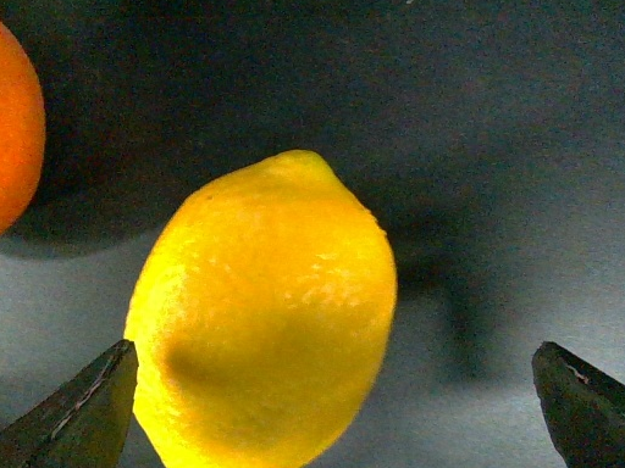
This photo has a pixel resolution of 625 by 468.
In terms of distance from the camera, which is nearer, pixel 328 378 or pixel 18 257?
pixel 328 378

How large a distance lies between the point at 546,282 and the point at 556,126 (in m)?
0.047

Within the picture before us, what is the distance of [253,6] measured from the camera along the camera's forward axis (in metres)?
0.161

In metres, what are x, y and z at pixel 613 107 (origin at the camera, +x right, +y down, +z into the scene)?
(0.088, -0.037, 0.146)

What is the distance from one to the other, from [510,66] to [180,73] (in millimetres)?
106

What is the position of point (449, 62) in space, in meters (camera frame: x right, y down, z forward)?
(0.042, -0.053, 0.154)

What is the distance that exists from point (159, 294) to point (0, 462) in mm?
47

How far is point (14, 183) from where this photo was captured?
13.9 cm

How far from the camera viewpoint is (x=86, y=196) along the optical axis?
0.550 feet

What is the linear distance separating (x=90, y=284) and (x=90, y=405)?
9.9 cm

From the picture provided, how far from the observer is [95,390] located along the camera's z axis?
0.261 feet

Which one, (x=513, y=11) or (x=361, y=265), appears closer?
(x=361, y=265)

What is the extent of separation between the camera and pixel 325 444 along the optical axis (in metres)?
0.110

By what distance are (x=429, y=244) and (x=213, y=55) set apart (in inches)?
3.71

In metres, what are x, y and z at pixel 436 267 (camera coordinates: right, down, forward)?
(0.038, 0.010, 0.152)

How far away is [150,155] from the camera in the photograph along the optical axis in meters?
0.165

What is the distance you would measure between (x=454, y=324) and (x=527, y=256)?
0.098ft

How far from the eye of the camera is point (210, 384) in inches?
3.92

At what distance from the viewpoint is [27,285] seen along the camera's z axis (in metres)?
0.170

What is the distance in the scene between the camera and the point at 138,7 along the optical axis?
6.56 inches

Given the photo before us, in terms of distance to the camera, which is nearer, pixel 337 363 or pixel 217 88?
pixel 337 363
